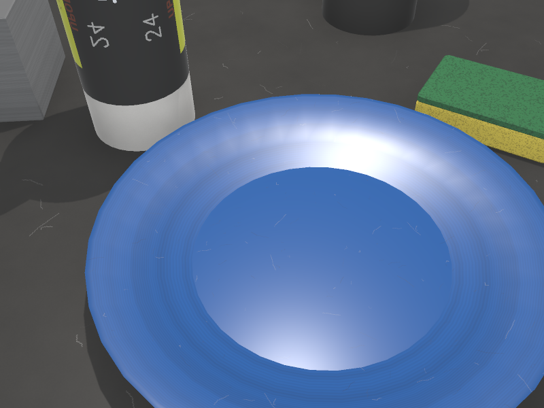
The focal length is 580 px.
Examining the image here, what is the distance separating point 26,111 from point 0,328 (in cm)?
18.7

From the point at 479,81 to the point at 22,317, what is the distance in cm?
34.4

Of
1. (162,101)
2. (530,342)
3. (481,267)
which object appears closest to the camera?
(530,342)

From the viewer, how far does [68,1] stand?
0.340 meters

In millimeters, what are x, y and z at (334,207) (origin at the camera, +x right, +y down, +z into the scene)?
(40, 2, 367)

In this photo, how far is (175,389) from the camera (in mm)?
265

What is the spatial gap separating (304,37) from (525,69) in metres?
0.191

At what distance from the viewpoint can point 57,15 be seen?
1.832 feet

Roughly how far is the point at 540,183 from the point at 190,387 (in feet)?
0.873

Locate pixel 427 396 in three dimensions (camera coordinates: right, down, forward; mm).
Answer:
(72, 89, 267)

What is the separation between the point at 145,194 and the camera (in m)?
0.358

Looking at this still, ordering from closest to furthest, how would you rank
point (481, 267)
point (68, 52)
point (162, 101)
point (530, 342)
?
point (530, 342) → point (481, 267) → point (162, 101) → point (68, 52)

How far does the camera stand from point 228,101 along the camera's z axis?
0.455 meters

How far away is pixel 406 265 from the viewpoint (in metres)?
0.333

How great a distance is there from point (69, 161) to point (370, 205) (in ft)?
0.698

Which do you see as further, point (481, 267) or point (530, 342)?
point (481, 267)

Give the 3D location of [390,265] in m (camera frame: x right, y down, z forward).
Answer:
(0.069, 0.036, 0.334)

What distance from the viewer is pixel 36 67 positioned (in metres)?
0.432

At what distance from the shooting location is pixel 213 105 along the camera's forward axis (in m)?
0.452

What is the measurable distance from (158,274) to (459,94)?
0.808 ft

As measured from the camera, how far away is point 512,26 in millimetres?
530

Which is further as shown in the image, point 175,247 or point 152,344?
point 175,247
